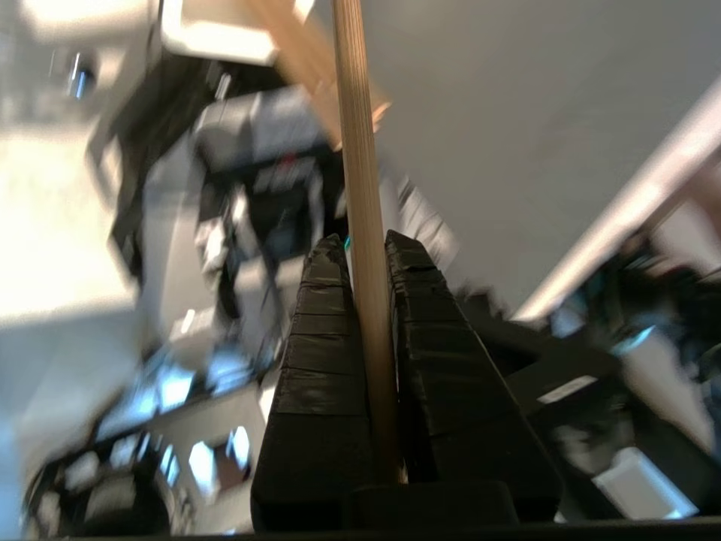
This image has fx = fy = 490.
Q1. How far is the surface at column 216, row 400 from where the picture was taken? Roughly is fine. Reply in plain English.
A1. Close to 481 millimeters.

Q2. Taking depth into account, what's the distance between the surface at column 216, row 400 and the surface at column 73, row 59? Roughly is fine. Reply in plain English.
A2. Looks like 617 millimeters.

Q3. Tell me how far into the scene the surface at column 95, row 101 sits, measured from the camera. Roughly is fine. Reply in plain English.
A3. About 803 millimeters.

